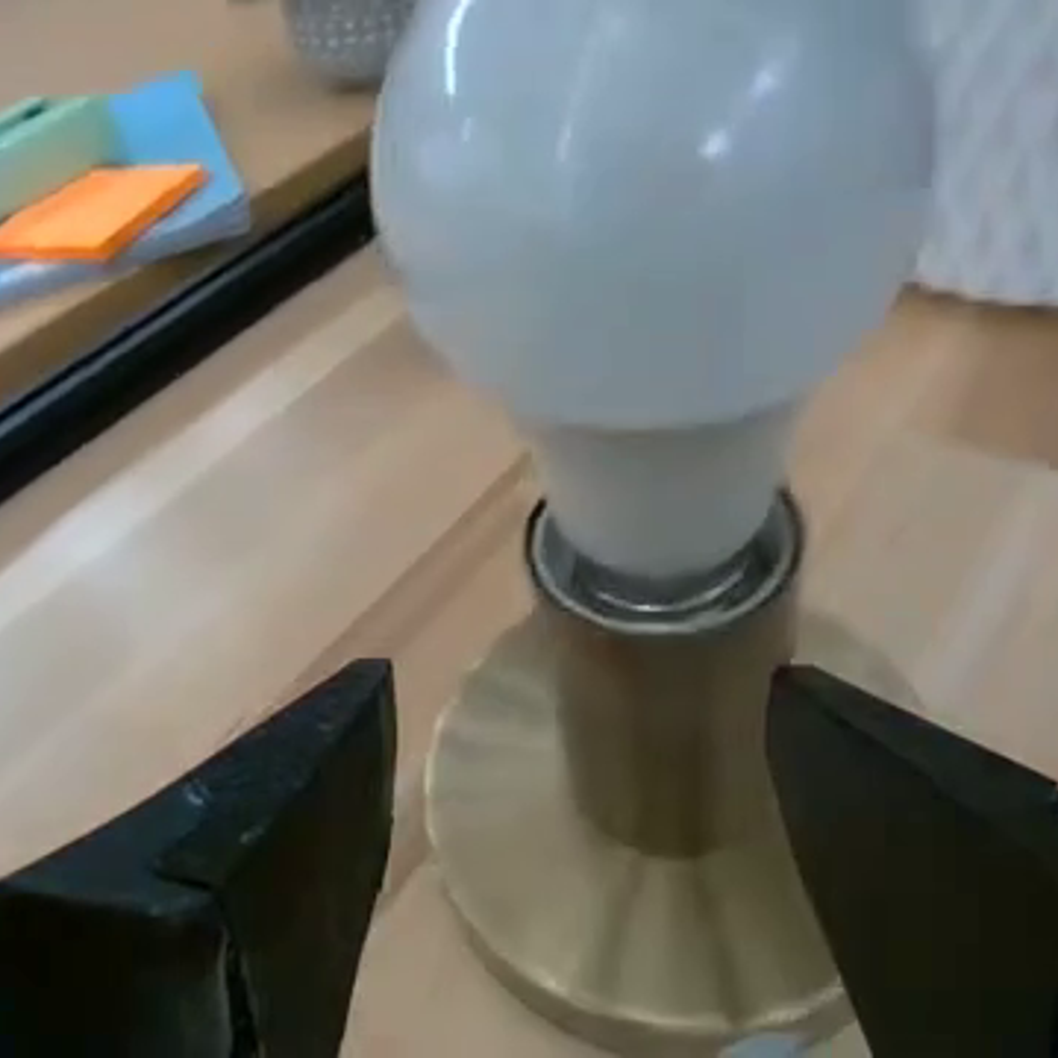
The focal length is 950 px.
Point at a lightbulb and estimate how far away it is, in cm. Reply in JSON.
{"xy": [653, 157], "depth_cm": 8.2}
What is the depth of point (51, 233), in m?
0.410
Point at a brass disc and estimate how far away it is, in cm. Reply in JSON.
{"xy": [659, 950], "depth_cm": 16.3}
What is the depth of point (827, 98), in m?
0.082
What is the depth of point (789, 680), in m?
0.101
